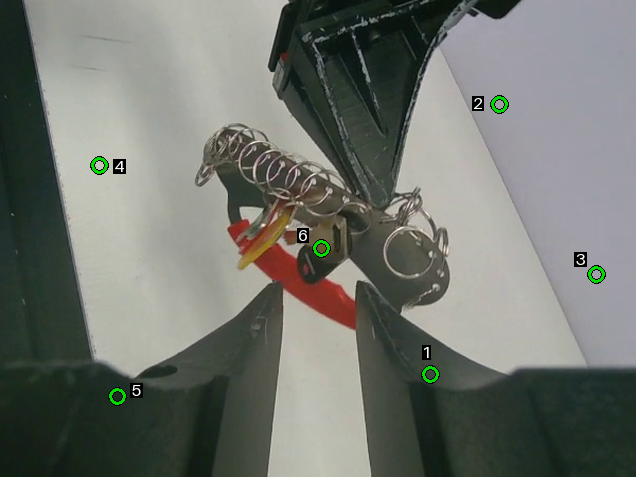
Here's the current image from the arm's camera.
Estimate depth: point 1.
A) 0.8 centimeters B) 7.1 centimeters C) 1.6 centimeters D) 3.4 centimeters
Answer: B) 7.1 centimeters
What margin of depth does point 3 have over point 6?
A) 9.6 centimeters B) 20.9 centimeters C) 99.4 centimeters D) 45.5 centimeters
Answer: D) 45.5 centimeters
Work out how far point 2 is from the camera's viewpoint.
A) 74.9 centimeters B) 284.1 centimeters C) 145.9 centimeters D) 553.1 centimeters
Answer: A) 74.9 centimeters
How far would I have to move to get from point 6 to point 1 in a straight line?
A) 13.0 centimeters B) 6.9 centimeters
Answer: A) 13.0 centimeters
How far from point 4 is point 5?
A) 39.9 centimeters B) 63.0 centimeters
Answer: A) 39.9 centimeters
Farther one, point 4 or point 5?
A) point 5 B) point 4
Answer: B) point 4
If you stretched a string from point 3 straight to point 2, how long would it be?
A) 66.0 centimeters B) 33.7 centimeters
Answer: B) 33.7 centimeters
